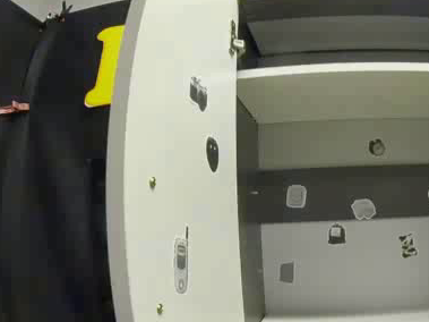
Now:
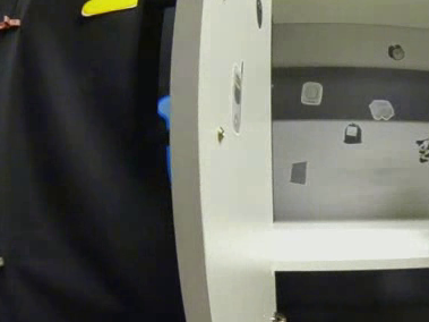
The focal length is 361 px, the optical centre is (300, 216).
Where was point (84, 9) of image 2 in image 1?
[87, 100]
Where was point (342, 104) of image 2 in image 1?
[325, 206]
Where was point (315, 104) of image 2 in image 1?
[299, 207]
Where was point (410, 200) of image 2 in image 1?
[395, 293]
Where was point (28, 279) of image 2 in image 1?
out of view
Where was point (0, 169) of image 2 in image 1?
[17, 250]
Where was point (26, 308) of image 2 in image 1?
out of view
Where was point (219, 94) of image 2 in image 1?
[156, 273]
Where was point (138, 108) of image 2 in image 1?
hidden
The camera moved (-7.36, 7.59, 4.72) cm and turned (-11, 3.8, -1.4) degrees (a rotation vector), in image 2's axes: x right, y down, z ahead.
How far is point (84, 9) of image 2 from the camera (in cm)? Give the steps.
Same point in image 1: (87, 100)
Lens distortion: too large to triangulate
Depth by eye ≈ 67.1 cm
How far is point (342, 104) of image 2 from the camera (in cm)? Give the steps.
Same point in image 1: (325, 206)
Lens distortion: too large to triangulate
Depth by eye ≈ 63.6 cm
